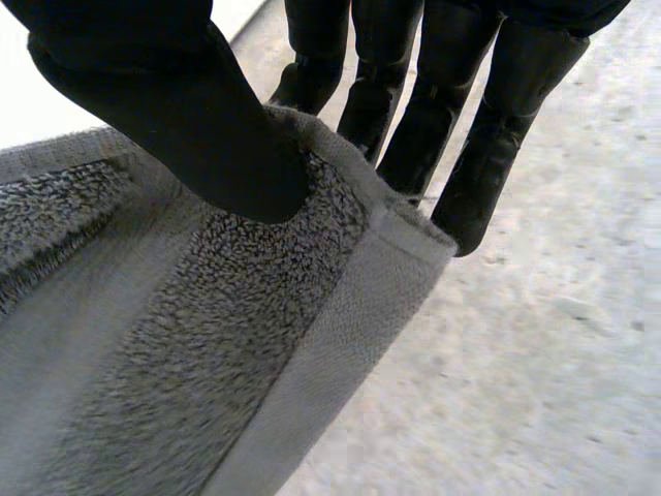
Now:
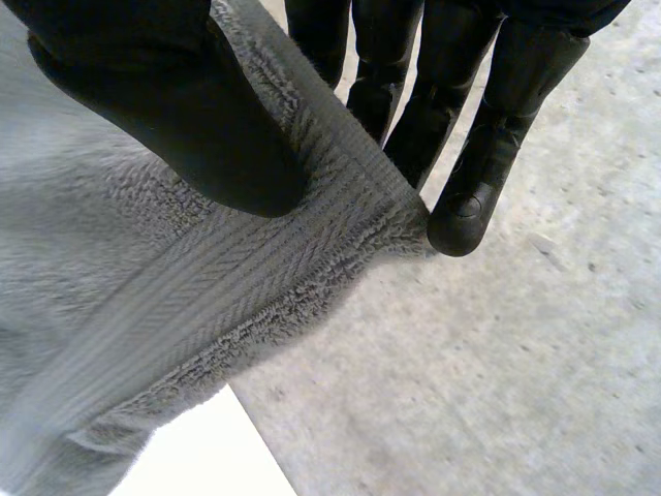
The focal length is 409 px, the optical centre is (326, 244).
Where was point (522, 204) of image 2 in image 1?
[538, 268]
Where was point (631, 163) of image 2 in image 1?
[641, 208]
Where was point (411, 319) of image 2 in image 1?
[446, 424]
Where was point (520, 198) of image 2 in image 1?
[535, 263]
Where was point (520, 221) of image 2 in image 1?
[541, 287]
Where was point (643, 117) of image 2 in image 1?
[636, 161]
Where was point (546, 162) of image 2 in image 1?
[552, 221]
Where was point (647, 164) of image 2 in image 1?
[656, 207]
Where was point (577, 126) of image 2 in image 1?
[573, 181]
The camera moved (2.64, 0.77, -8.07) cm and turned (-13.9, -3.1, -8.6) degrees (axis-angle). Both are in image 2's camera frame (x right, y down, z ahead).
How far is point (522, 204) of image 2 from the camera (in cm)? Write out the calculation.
Match in image 1: (538, 268)
Lens distortion: small
Corrected for the turn = (538, 268) rotated by (13.9, 3.1, 8.6) degrees = (570, 202)
Shift in x = 570 - 522 = 48 px
Pixels from centre = 570 - 326 = 244 px
Depth = (focal length × move right - pixels from centre × move ahead) / shift = (409 × 2.64 - 244 × (-8.07)) / 48 = (1079.76 - (-1969.08)) / 48 = 3048.84 / 48 = 63.5 cm
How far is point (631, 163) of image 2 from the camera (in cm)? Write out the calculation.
Match in image 1: (641, 208)
Lens distortion: small
Corrected for the turn = (641, 208) rotated by (13.9, 3.1, 8.6) degrees = (701, 155)
Shift in x = 701 - 631 = 70 px
Pixels from centre = 701 - 326 = 375 px
Depth = (focal length × move right - pixels from centre × move ahead) / shift = (409 × 2.64 - 375 × (-8.07)) / 70 = (1079.76 - (-3026.25)) / 70 = 4106.01 / 70 = 58.7 cm
